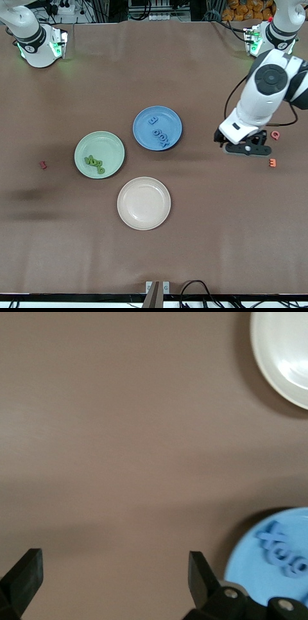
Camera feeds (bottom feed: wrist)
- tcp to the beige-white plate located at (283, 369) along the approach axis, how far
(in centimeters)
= 15.1
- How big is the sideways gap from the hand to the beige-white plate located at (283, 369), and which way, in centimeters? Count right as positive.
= 19.4
